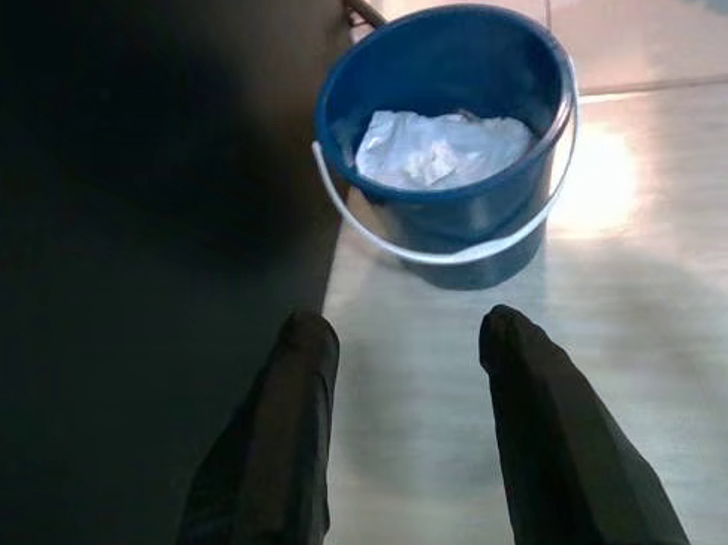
1. how far the point at x=494, y=250 from the point at x=534, y=200
1) 1.5 inches 2) 3.0 inches
2
2. Depth estimate for the point at x=682, y=326, please.
1) 53.6 inches 2) 29.5 inches 3) 97.4 inches 4) 177.0 inches
2
3. The point at x=534, y=200 is how far from the camera?
1) 26.1 inches 2) 12.8 inches
1
4. how far between the point at x=538, y=269 and the point at x=346, y=153
1) 22.1 inches 2) 12.2 inches 3) 40.0 inches
2
5. Any idea how far the point at x=709, y=436 is from the point at x=395, y=178?
1) 11.2 inches 2) 18.5 inches
2
6. Guess how far the point at x=709, y=436 is from the lens.
1) 27.0 inches 2) 57.3 inches
1
7. Quick one: depth of the point at x=538, y=269?
1) 70.6 inches 2) 32.9 inches
2
